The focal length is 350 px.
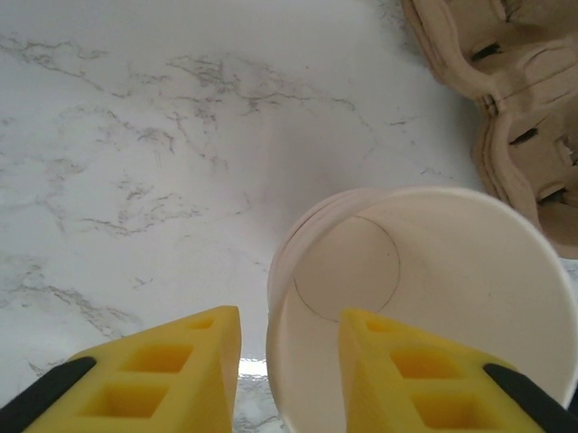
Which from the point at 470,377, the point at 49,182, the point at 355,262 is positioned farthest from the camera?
the point at 49,182

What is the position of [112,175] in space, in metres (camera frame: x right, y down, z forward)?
(-0.121, -0.027, 0.243)

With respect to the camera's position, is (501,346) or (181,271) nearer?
(501,346)

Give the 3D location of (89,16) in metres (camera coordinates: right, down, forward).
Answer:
(-0.134, -0.134, 0.237)

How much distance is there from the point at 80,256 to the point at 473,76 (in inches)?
10.82

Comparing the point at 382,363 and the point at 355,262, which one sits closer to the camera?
the point at 382,363

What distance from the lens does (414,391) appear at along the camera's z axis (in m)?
0.057

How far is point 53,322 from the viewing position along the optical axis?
0.247 m

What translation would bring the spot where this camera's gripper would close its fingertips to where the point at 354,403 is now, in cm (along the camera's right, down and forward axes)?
(1.4, 1.3, -1.6)

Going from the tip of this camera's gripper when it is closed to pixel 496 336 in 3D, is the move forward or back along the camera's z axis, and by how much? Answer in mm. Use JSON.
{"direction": "forward", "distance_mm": 32}

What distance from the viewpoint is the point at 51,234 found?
24.3cm

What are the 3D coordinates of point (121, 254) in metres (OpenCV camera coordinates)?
(-0.117, 0.028, 0.247)

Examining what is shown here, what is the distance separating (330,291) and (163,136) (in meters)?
0.154

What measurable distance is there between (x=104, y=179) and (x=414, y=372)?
0.237 m

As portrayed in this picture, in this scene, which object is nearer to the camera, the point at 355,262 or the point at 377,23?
the point at 355,262

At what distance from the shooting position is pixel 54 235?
0.243 meters

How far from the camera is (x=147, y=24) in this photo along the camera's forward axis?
0.785 ft

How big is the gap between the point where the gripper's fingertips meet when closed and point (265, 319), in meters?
0.167

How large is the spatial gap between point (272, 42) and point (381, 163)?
0.375 ft

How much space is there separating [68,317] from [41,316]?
0.061 feet

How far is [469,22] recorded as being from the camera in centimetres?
23.4

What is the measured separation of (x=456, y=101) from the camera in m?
0.255

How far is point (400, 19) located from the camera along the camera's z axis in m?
0.249

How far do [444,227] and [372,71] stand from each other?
6.08 inches

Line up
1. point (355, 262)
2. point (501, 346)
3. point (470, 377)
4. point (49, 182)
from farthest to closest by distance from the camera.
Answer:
point (49, 182) > point (355, 262) > point (501, 346) > point (470, 377)

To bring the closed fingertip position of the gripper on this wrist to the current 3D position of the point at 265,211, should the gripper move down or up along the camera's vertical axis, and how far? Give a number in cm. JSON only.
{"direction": "up", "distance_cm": 3.2}

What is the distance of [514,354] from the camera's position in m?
0.117
